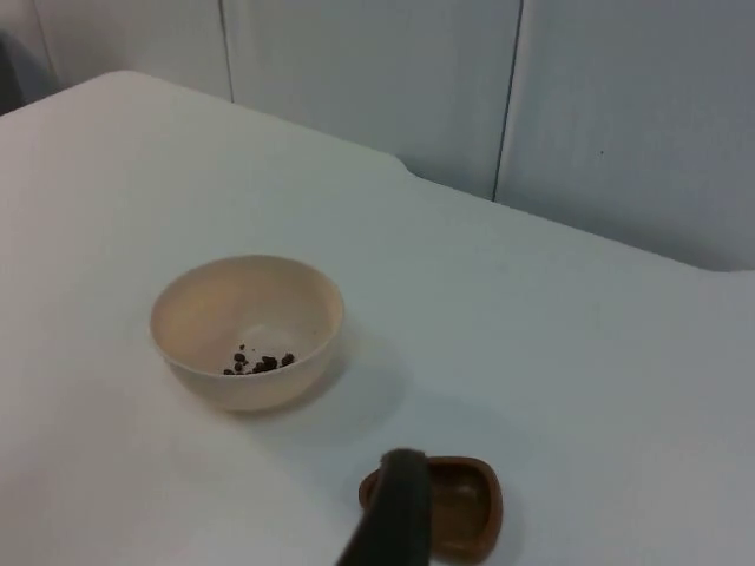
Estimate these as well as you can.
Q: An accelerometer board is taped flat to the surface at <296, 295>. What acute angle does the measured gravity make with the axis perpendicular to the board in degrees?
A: 74
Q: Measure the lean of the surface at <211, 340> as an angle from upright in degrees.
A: 40
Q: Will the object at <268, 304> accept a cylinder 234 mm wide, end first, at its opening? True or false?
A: false
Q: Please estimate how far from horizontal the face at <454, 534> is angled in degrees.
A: 30
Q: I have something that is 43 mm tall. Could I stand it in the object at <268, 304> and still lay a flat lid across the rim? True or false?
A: true
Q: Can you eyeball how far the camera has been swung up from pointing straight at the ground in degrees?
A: 52
